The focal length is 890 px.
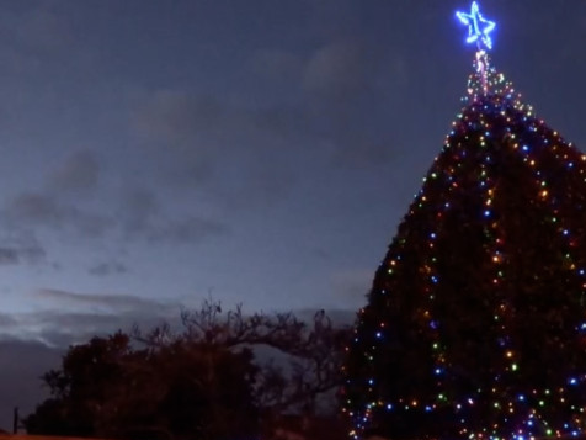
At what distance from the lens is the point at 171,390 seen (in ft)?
56.0

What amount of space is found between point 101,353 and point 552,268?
47.2ft

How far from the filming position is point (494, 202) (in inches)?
332

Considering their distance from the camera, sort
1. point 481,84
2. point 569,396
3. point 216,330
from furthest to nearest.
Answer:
point 216,330, point 481,84, point 569,396

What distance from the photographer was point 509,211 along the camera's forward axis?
8361 millimetres

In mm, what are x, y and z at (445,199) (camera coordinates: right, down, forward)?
(1491, -205, 8733)

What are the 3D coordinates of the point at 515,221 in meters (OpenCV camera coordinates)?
(2.06, 0.01, 8.28)

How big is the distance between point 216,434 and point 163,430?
4.40 ft

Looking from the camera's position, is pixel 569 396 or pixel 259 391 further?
pixel 259 391

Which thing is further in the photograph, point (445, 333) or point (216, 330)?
point (216, 330)

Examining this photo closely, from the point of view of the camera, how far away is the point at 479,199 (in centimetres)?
854

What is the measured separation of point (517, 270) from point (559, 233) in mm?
544

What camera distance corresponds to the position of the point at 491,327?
784 centimetres

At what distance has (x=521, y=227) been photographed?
824cm

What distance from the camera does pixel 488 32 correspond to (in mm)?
10265

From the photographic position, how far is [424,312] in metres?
8.21

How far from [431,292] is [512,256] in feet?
2.65

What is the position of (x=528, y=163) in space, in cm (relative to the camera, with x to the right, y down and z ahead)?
(229, -55, 868)

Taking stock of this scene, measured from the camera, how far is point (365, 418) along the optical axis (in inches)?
334

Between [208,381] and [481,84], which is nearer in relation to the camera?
[481,84]

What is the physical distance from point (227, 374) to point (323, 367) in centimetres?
187

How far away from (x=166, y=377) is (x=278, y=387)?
2116 mm

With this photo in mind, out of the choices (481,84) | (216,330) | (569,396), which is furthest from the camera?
(216,330)
